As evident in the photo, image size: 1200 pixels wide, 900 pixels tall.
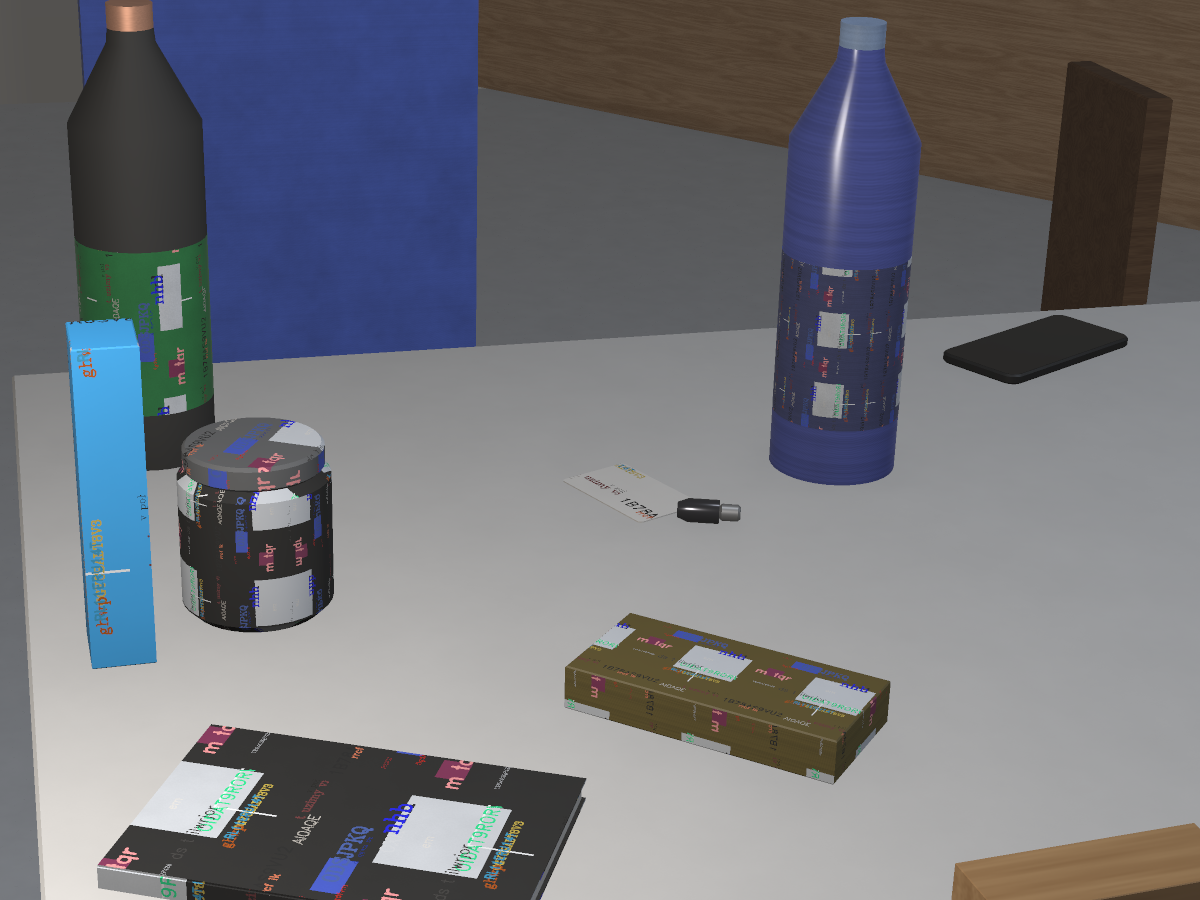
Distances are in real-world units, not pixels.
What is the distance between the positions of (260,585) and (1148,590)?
0.548 m

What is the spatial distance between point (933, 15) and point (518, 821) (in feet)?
13.945

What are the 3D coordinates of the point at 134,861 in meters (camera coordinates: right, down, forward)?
(-0.219, 0.194, 1.023)

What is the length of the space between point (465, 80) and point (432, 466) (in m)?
1.409

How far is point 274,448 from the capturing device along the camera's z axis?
4.127ft

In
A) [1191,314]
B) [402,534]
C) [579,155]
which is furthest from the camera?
[579,155]

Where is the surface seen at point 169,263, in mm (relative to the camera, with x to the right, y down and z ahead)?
(-285, -123, 1439)

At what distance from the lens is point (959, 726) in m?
1.190

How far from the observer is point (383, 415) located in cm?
159.5

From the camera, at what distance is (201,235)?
145.8 cm

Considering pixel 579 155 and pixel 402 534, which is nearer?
pixel 402 534

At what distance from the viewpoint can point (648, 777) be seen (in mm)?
1131

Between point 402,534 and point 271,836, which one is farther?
point 402,534

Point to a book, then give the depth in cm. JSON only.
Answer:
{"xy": [341, 825], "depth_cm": 105.7}

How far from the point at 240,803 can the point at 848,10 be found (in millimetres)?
4364

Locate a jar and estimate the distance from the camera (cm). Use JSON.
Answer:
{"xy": [255, 524], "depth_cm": 123.7}

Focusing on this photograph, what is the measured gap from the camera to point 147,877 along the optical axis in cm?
101.5

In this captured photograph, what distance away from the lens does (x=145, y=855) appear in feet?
3.373

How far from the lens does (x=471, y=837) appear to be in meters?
1.051
